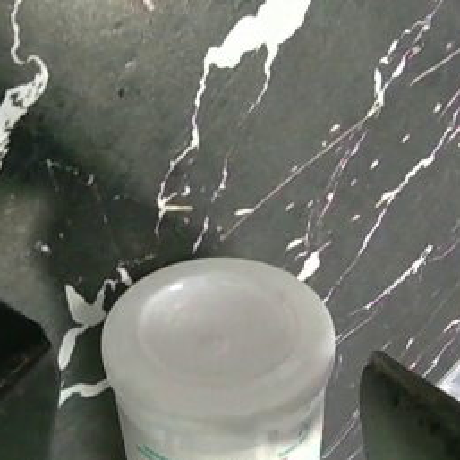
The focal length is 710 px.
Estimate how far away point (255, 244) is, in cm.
16.5
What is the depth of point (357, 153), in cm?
16.8
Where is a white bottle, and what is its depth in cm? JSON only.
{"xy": [219, 344], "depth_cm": 13.4}
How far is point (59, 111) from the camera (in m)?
0.12
